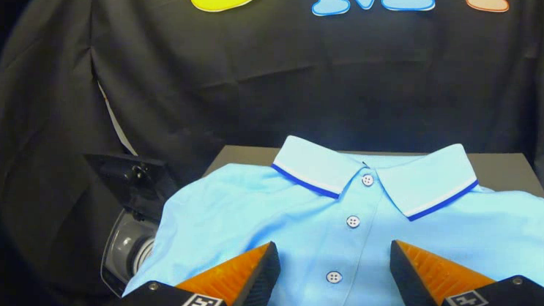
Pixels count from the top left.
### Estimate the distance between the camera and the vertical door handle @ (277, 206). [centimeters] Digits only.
not in this picture

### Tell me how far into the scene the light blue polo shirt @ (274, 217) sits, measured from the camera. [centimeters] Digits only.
18.5

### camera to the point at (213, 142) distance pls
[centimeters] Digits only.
91.6

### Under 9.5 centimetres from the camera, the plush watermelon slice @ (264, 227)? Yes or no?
no plush watermelon slice in this image

